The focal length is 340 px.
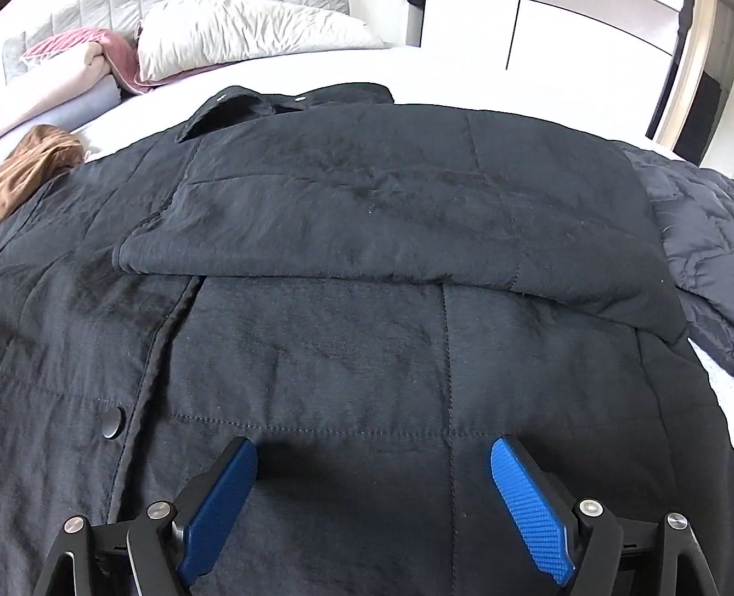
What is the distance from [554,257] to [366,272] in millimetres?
92

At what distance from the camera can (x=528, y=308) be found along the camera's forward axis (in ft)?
0.480

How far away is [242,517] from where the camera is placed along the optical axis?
9.1 cm

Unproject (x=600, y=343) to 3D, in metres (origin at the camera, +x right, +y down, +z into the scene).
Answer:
(0.113, 0.018, 0.134)

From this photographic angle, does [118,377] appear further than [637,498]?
Yes

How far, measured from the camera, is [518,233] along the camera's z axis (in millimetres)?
155

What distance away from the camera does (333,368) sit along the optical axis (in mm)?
128

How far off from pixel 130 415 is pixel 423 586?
0.427 ft

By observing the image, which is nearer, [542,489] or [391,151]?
[542,489]

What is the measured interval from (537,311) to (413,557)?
119 mm

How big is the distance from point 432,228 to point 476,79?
0.857m

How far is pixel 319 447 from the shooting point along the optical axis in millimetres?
109

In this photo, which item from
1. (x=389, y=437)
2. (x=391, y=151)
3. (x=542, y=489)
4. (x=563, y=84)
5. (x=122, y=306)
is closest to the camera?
(x=542, y=489)

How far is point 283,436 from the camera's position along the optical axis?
0.365 ft

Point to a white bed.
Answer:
(457, 81)

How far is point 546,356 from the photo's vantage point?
13.0 cm

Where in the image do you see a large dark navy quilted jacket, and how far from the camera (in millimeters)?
[318,336], 136 millimeters

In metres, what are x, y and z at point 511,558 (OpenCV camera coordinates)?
(0.049, 0.086, 0.081)

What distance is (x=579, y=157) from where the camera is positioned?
0.672 ft
